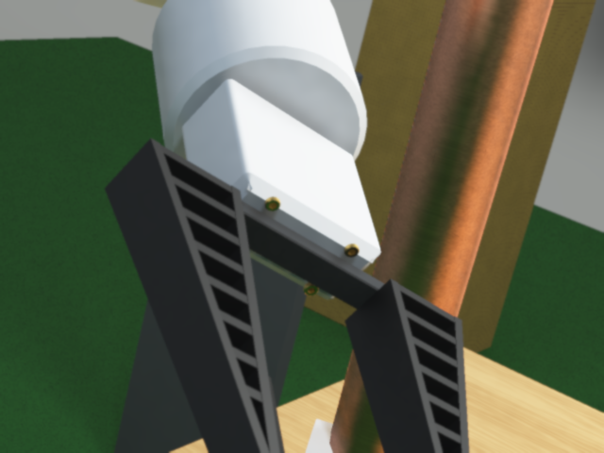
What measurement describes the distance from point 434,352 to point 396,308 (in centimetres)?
1.8

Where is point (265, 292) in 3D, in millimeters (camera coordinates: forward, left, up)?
(2611, 68, -122)

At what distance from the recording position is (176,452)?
44.01 inches

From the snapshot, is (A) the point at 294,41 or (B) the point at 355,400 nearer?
(A) the point at 294,41

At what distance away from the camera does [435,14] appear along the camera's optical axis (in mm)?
3630

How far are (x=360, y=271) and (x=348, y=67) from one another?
0.079 metres

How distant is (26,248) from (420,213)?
3344 millimetres

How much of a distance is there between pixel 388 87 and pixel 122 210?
336.3 cm

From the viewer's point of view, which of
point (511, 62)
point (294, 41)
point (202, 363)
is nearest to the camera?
point (202, 363)

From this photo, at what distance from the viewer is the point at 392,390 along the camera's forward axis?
1.409ft

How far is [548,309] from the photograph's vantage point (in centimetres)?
447.8

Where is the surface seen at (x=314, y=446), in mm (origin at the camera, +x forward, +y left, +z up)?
(742, -7, -117)

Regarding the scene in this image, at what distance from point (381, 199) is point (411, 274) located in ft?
10.248

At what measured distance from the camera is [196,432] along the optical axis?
2.750 metres

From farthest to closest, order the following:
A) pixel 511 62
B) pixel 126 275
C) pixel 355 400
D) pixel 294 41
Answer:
pixel 126 275, pixel 355 400, pixel 511 62, pixel 294 41

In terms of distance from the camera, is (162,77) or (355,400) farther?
(355,400)

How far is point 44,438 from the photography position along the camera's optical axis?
9.596 ft

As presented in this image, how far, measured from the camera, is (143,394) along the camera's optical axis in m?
2.815

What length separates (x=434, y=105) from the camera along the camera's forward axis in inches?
25.31

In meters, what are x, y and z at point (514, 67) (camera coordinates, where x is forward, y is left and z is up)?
(0.628, -0.095, 0.071)

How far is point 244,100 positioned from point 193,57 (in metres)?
0.030

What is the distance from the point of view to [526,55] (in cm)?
62.8

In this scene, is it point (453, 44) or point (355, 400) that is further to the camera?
point (355, 400)
